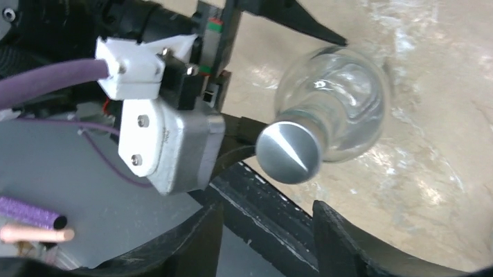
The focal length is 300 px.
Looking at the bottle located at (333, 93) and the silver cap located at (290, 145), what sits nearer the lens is the silver cap.
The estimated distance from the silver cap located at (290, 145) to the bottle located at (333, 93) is 4 inches.
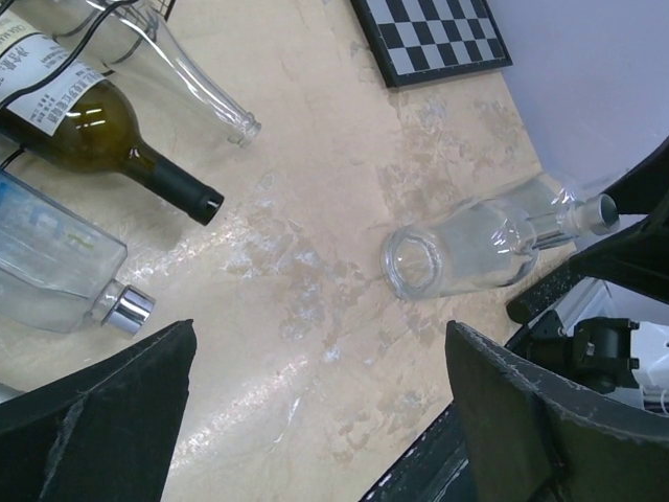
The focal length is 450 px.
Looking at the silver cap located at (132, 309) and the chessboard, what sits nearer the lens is the silver cap.
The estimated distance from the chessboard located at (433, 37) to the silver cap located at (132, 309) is 22 inches.
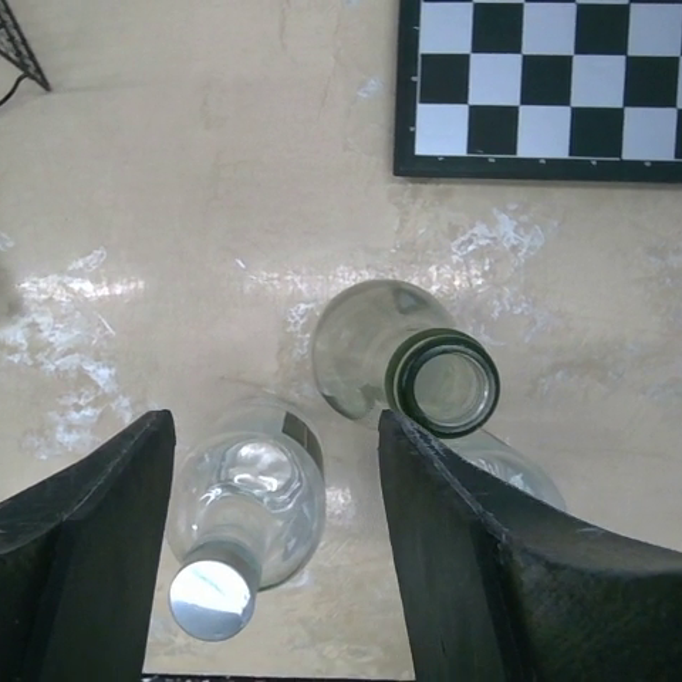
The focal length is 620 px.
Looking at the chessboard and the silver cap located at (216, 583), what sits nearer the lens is the silver cap.
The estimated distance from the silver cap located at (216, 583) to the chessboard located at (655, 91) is 17 inches.
